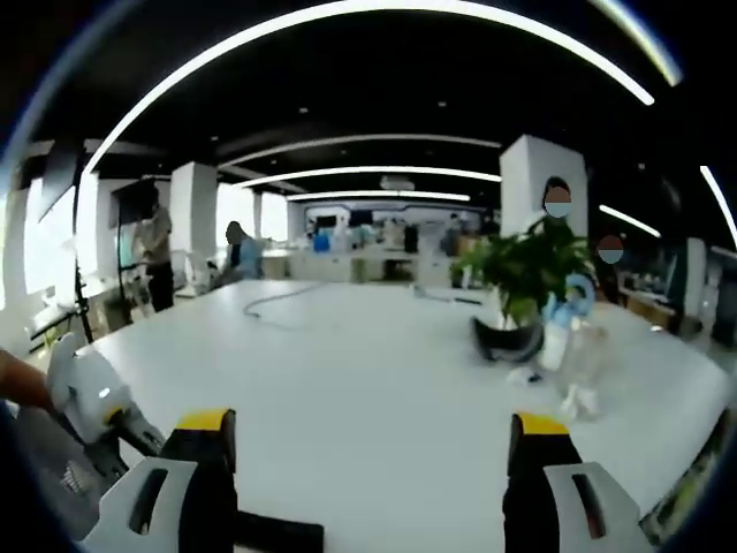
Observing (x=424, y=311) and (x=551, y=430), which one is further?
(x=424, y=311)

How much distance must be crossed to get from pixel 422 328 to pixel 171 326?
0.778 m

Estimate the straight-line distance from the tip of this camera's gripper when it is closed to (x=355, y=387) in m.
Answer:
0.283

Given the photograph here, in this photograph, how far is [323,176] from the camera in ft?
17.268

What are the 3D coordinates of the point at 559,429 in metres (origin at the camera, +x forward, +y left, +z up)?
(0.069, -0.080, -0.056)

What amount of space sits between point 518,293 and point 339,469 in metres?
0.481

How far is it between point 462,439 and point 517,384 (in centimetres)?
18.7

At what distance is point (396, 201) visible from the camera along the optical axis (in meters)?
5.439

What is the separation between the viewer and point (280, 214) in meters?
5.448

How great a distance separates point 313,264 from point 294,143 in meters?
2.380

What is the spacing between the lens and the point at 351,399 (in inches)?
14.20

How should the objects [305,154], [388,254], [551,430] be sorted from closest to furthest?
[551,430] < [388,254] < [305,154]

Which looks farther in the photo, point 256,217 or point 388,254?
point 256,217

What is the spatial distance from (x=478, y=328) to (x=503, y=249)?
205mm

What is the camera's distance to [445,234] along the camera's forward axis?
3.407 m

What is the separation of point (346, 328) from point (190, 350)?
0.412m

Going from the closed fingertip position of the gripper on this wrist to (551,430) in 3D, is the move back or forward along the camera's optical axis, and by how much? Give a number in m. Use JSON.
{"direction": "back", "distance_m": 0.058}

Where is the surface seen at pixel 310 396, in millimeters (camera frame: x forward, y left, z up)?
(359, 97, -158)

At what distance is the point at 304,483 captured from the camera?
20.1 centimetres

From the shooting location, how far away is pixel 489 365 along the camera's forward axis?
448 millimetres

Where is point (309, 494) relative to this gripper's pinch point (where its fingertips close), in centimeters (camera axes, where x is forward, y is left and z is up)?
(5.9, 7.5, -14.9)

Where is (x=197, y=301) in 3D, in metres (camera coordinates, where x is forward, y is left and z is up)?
(0.863, 0.752, -0.014)

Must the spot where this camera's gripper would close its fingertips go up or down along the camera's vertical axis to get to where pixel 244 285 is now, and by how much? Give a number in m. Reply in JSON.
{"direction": "up", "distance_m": 0.124}

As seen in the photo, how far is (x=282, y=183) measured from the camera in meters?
5.208

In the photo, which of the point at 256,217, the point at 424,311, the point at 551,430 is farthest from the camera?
the point at 256,217

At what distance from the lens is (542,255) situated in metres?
0.404

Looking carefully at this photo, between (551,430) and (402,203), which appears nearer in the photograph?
(551,430)
